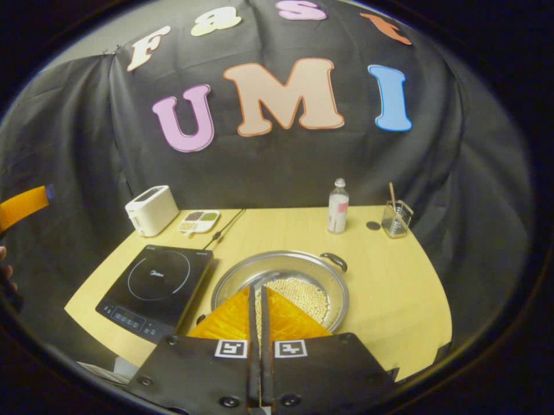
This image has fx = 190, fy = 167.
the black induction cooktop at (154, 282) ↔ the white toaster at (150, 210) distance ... 344mm
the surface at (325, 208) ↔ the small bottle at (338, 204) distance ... 207mm
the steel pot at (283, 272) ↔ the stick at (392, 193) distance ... 473mm
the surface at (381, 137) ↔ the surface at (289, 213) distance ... 493mm
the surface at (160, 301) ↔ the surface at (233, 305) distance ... 363mm
